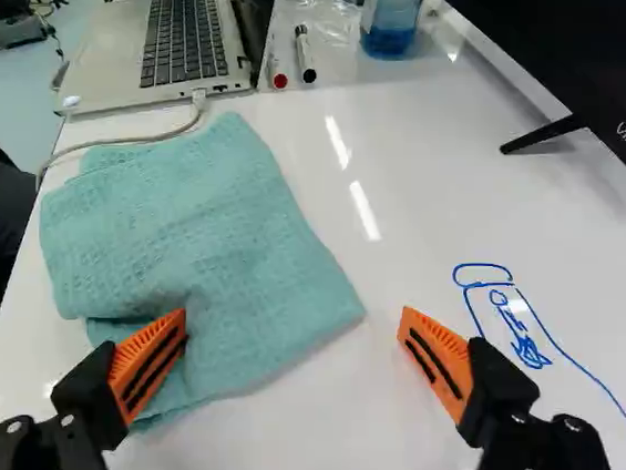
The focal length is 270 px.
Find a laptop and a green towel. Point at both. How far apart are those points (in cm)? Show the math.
Laptop: pixel (164, 46), depth ≈ 34.8 cm
Green towel: pixel (192, 247), depth ≈ 17.7 cm
Gap across the image ≈ 29.2 cm
Depth gap = 34.8 − 17.7 = 17.1 cm
Straight-line distance = √(gap across the image² + depth gap²) = √(29.2² + 17.1²) = 33.8 cm
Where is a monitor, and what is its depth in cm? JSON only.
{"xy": [557, 46], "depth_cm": 22.5}
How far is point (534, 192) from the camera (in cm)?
23.5
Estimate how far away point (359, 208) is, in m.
0.228
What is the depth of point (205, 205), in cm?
19.9
